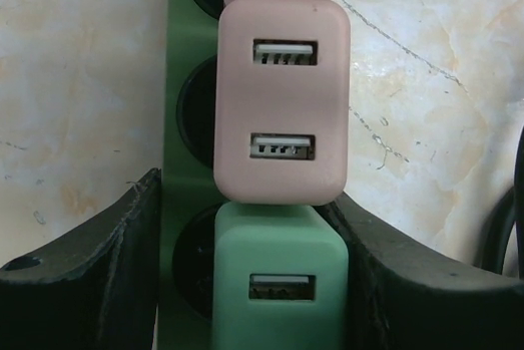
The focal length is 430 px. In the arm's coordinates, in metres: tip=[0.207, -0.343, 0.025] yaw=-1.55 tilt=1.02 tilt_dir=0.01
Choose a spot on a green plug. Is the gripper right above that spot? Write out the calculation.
Green plug: at (280, 288)
Spot straight below the gripper: (237, 182)
Gap right in the image ≈ 0.008 m
Gap up in the image ≈ -0.021 m
Image right, in the arm's axes = (cos(yaw), sin(yaw)) = (cos(-1.55), sin(-1.55)) = (0.021, -1.000)
Image up, in the arm's axes = (-sin(yaw), cos(yaw)) = (1.000, 0.021)
Move = gap right × image right + gap up × image up = 0.008 × (0.021, -1.000) + (-0.021) × (1.000, 0.021) = (-0.021, -0.008) m
New position = tip + move = (0.207, -0.343) + (-0.021, -0.008) = (0.186, -0.351) m
Distance to move = √((-0.021)² + (-0.008)²) = 0.022 m
Lined up (within 0.02 m)? 0.022 ≥ 0.02, so no
